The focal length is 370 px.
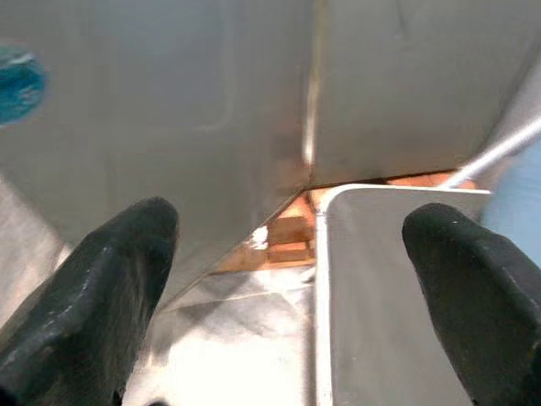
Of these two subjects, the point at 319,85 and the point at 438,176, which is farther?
the point at 438,176

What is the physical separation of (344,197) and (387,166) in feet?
1.13

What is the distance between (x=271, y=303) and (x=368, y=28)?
2.075 ft

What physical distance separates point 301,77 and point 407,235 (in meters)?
0.61

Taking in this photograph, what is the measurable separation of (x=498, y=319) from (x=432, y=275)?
0.078 ft

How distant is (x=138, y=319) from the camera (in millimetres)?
78

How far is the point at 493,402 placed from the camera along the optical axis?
2.80 inches

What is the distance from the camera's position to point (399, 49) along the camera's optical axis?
2.105 ft

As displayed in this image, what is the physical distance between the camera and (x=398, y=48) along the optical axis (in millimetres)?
638

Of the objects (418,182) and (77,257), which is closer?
(77,257)

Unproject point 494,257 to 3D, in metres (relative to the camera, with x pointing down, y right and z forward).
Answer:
(0.010, 0.042, 0.070)

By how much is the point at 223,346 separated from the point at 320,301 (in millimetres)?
453

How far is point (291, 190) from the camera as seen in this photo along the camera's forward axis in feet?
2.92

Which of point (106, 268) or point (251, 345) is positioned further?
point (251, 345)

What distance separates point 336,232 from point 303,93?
0.29 meters

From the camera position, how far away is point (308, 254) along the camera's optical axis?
97.2cm

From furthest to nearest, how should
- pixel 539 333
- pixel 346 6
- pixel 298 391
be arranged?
1. pixel 298 391
2. pixel 346 6
3. pixel 539 333

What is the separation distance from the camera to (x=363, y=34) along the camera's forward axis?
23.95 inches

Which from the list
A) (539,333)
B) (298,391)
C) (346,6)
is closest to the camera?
(539,333)

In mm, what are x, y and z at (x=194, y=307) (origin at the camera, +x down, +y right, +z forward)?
(255, -186, 912)

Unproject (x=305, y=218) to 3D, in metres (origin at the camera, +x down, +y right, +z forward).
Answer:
(0.036, 0.083, 0.887)

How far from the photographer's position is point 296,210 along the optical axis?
2.857ft

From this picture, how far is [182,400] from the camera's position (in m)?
0.79
